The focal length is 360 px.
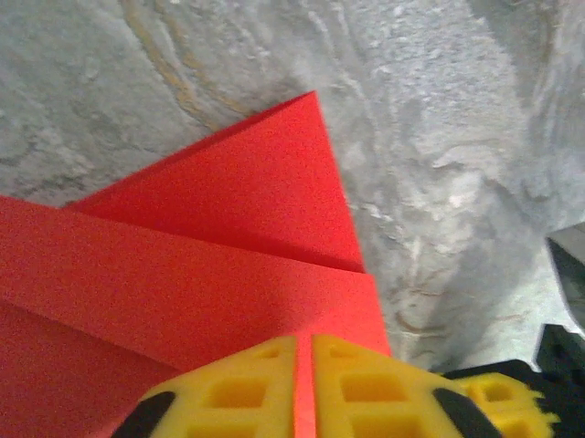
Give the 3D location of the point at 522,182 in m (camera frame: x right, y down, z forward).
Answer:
(0.117, -0.020, 0.185)

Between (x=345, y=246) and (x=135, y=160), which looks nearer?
(x=135, y=160)

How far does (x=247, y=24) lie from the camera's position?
0.083 metres

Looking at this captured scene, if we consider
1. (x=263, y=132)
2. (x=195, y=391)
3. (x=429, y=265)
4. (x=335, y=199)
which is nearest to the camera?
(x=195, y=391)

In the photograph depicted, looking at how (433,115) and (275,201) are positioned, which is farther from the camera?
(433,115)

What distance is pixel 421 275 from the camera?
0.149m

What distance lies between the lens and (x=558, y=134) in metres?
0.198

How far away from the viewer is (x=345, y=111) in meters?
0.106

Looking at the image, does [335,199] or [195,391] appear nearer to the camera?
[195,391]

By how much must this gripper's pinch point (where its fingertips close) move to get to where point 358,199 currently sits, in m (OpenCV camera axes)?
(0.019, -0.042, 0.024)

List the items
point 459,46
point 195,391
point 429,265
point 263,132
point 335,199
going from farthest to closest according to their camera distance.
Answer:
point 429,265 > point 459,46 > point 335,199 > point 263,132 > point 195,391

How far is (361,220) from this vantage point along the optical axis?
0.394 ft

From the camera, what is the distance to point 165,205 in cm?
7.2

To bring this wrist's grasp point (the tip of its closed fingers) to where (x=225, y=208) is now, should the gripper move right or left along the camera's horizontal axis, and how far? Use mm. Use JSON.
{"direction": "left", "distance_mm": 18}

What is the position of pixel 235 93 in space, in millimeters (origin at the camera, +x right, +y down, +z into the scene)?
(-15, -30, 85)

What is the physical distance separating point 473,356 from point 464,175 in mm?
109

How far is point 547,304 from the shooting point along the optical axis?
0.250 metres

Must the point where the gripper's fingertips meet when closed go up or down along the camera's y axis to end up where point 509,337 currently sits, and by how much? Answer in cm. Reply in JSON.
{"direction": "down", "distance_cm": 3.9}

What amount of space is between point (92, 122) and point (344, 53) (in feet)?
0.223

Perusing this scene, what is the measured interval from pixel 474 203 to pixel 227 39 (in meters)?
0.130

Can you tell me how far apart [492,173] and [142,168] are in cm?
15.1

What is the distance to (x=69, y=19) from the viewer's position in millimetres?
64

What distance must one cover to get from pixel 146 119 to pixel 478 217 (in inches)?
5.86

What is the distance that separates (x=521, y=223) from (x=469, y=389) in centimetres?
9.7

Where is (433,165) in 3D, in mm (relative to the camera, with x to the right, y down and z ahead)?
(52, -21, 137)

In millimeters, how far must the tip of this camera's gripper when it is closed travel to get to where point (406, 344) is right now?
79

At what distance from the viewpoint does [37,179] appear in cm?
6.6
